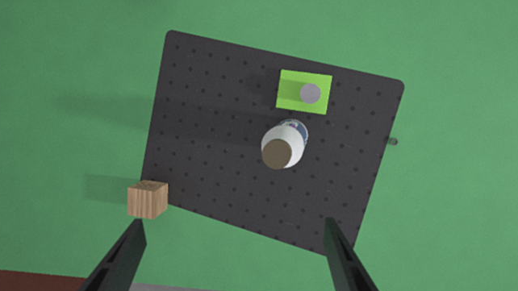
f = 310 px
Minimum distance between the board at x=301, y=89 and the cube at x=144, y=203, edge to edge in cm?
Roughly 22.1 cm.
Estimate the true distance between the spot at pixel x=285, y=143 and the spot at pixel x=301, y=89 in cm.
Roughly 12.2 cm.
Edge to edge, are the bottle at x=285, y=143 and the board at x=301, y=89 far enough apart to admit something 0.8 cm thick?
Yep.
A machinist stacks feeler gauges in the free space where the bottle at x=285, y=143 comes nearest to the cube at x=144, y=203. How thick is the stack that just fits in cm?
Roughly 19.5 cm.
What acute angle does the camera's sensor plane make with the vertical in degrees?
Roughly 75°.
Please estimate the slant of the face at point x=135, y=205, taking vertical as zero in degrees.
Roughly 90°.
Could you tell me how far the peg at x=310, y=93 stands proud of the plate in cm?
Roughly 2.8 cm.
